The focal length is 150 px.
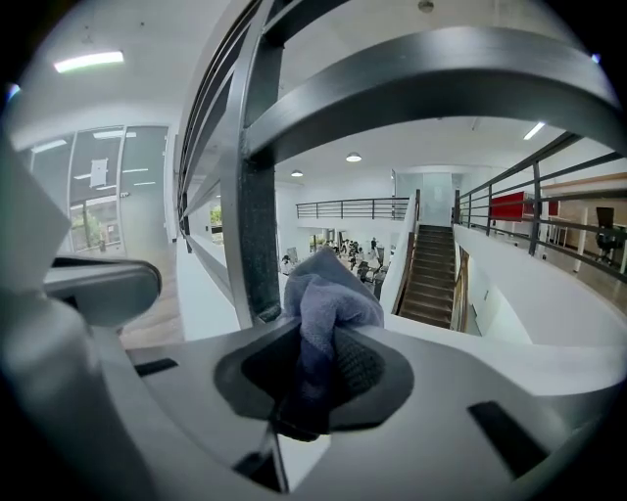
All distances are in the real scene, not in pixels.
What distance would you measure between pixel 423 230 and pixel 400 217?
130.8 centimetres

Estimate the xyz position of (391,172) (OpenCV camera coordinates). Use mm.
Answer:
(3153, -3085, 5323)

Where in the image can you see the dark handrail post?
(257, 244)

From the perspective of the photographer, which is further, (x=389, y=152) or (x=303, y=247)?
(x=303, y=247)

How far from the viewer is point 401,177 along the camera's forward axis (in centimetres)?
632.8

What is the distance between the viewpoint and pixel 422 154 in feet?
13.98

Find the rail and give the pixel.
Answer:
(440, 68)

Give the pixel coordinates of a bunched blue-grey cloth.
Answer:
(328, 294)

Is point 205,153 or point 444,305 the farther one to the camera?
point 205,153

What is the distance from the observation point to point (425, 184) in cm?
567.6

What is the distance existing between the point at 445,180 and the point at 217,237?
1091.2 centimetres

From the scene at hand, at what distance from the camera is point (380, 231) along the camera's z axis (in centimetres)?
596.0

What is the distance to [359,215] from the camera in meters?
6.62

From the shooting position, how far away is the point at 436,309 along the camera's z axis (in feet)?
9.08

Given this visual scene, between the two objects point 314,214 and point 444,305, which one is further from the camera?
point 314,214

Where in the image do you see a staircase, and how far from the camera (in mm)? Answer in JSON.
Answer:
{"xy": [432, 283], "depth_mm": 3238}

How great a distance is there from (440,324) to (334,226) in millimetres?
5949

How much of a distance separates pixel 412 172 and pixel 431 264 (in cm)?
473.3

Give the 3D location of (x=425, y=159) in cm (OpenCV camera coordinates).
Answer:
(414.5, -331.7, 428.3)

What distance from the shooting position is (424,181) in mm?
5677

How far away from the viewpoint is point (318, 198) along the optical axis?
26.093ft
